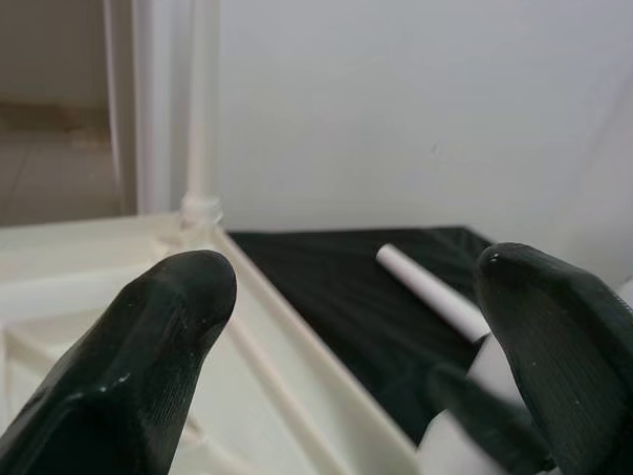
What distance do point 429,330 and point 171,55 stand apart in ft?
1.350

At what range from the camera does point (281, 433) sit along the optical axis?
279mm

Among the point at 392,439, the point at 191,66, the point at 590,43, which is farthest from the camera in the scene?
the point at 590,43

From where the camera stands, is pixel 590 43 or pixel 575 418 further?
pixel 590 43

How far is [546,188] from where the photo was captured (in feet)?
2.679

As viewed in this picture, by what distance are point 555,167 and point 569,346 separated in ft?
2.834

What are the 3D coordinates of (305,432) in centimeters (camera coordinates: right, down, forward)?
(-0.7, 12.9, 28.1)

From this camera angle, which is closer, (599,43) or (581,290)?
(581,290)

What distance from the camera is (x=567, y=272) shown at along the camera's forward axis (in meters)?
0.075

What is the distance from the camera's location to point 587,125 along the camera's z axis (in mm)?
804

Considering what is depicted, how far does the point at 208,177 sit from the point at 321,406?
0.307 m

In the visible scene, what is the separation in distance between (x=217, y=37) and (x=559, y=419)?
1.536 ft

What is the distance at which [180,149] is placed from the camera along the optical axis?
0.517 metres

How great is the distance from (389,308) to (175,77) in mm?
357

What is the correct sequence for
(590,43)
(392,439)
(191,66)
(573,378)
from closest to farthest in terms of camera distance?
1. (573,378)
2. (392,439)
3. (191,66)
4. (590,43)

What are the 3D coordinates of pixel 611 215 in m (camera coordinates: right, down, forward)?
(0.605, -0.045, 0.869)

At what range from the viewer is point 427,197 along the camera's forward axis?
2.492 ft

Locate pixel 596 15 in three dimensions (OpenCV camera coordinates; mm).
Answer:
(502, -398, 763)

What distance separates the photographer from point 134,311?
0.065m

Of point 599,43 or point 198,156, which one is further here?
point 599,43

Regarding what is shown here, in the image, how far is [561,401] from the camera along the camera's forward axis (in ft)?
0.230

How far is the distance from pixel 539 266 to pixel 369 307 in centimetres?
38.3

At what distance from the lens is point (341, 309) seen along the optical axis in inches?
17.25
